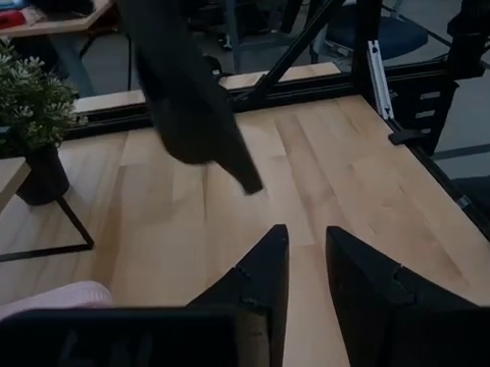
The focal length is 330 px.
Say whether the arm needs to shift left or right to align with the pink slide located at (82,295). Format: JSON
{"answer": "left"}

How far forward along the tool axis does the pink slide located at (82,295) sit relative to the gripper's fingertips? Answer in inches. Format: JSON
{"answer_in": 5.7}

